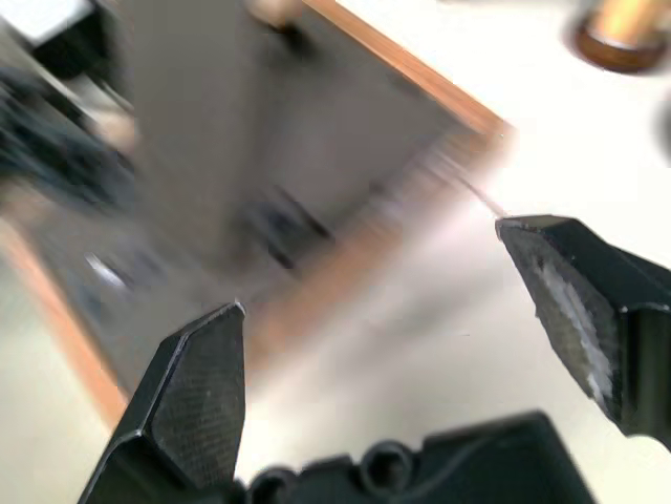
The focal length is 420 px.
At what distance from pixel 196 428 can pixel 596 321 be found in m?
0.071

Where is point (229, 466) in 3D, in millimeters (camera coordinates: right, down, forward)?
(-20, 42, 81)

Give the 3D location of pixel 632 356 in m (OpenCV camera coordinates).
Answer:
(0.047, 0.016, 0.063)

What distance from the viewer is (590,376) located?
0.074 meters

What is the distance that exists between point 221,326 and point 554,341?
74 millimetres

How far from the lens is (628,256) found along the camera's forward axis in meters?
0.070

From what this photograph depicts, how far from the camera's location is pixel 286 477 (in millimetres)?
63

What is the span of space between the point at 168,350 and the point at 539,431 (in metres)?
0.065

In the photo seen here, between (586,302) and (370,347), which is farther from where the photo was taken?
(370,347)

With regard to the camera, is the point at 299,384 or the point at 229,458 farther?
the point at 299,384

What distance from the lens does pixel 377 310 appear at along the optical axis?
10.06 inches

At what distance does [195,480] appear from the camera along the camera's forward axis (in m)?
0.070

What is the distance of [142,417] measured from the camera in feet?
0.215

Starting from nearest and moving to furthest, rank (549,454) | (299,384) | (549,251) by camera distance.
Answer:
(549,454), (549,251), (299,384)

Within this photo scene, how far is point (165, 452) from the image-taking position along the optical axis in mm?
65

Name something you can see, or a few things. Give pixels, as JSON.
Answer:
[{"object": "back panel", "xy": [314, 167]}]

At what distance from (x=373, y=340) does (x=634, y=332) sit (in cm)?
19.2

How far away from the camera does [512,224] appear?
9.9cm
